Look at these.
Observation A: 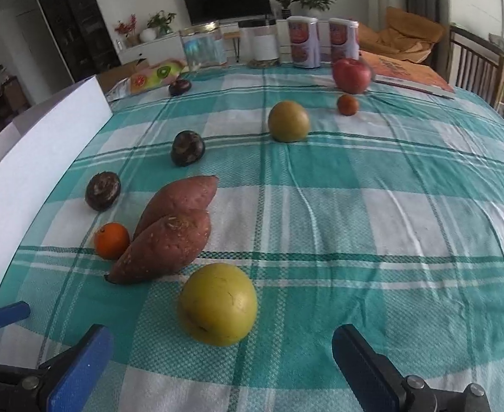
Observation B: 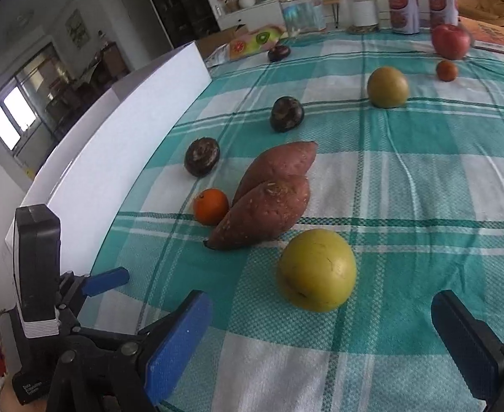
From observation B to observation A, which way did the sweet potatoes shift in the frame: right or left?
left
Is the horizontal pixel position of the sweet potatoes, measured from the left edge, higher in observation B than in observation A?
yes
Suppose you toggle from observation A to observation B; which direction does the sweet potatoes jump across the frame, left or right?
right
